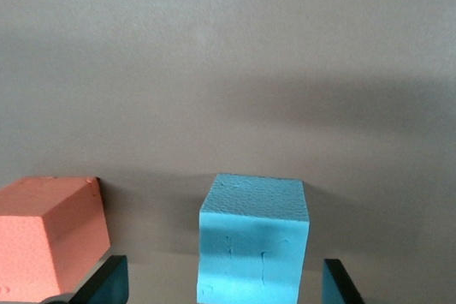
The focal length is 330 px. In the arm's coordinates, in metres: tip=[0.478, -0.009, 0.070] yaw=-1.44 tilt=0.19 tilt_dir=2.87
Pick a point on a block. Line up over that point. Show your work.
Block: pixel (39, 236)
Going straight down, the gripper lands at: (230, 253)
Offset right in the picture ≈ -0.108 m
Offset up in the picture ≈ 0.009 m
Picture right, in the arm's axes = (cos(yaw), sin(yaw)) = (cos(-1.44), sin(-1.44)) = (0.130, -0.991)
Picture up, in the arm's axes = (-sin(yaw), cos(yaw)) = (0.991, 0.130)
Move = offset right × picture right + offset up × picture up = -0.108 × (0.130, -0.991) + 0.009 × (0.991, 0.130) = (-0.005, 0.108) m
Target = tip + move = (0.478, -0.009) + (-0.005, 0.108) = (0.473, 0.099) m
Distance to move = √((-0.005)² + 0.108²) = 0.108 m
Lined up before the move (within 0.02 m)? 0.108 ≥ 0.02, so no
